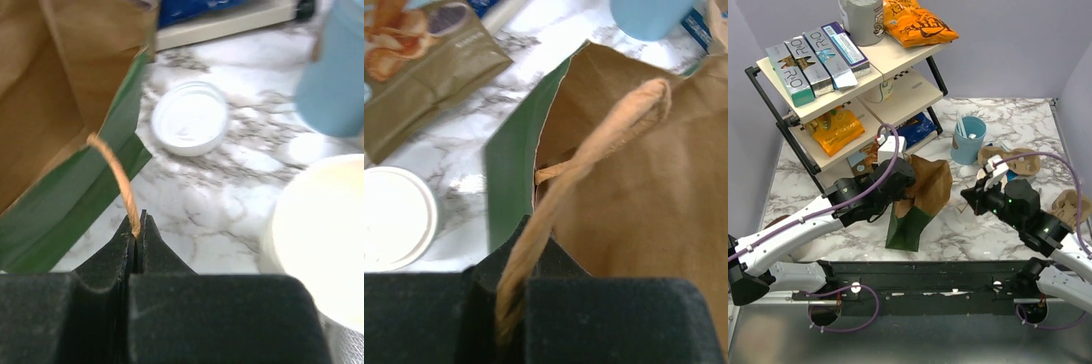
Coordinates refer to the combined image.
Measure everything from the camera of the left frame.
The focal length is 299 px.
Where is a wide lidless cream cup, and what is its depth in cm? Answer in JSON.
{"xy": [336, 235], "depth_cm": 15.3}
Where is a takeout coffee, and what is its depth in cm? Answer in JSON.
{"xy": [343, 72], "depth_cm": 26.8}
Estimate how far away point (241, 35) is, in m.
0.415
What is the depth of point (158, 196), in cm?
35.6
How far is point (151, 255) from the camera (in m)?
0.093
